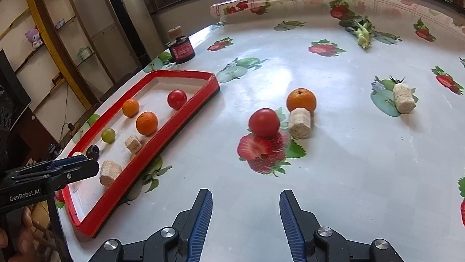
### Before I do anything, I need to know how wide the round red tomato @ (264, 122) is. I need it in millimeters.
34

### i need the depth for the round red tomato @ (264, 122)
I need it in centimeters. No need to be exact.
21

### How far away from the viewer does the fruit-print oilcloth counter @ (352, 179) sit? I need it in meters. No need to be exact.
0.16

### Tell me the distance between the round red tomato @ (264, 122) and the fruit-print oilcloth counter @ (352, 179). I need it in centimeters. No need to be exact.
11

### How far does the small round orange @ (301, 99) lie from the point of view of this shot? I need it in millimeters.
214

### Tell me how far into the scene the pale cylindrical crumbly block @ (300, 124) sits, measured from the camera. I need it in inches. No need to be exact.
8

